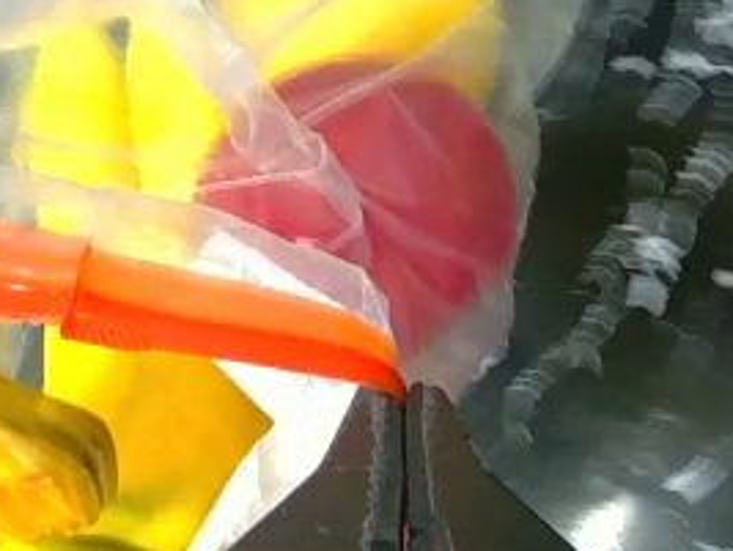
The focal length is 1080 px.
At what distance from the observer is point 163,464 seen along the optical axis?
0.211 meters

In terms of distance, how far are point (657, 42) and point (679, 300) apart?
9.6cm

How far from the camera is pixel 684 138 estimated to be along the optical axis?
38.8 centimetres

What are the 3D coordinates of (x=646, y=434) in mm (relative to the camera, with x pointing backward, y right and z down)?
(-391, 103, 58)

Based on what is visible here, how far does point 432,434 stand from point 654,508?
29.4cm

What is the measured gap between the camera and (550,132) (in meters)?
0.418

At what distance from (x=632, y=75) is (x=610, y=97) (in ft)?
0.038

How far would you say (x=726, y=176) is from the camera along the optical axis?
379 millimetres

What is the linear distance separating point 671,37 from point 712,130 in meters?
0.039

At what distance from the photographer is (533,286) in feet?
1.373

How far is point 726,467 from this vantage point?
374mm

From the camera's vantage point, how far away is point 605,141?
40.5cm

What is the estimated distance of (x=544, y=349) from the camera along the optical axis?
1.362 feet

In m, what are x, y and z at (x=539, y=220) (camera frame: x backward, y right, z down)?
(-0.419, 0.068, -0.022)

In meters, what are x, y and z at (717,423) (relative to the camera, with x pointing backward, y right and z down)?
(-0.377, 0.125, 0.053)

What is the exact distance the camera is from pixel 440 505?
0.320 feet
